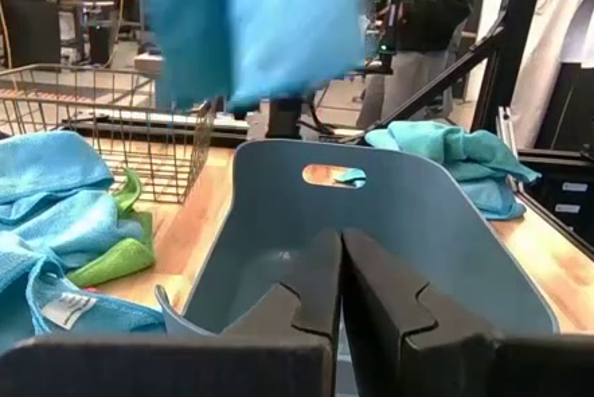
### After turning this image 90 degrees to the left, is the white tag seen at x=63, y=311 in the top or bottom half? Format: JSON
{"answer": "bottom"}

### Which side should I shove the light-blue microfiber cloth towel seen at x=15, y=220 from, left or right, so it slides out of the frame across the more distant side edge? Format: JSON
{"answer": "left"}

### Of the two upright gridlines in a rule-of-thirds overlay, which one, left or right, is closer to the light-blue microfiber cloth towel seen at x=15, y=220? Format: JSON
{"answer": "left"}

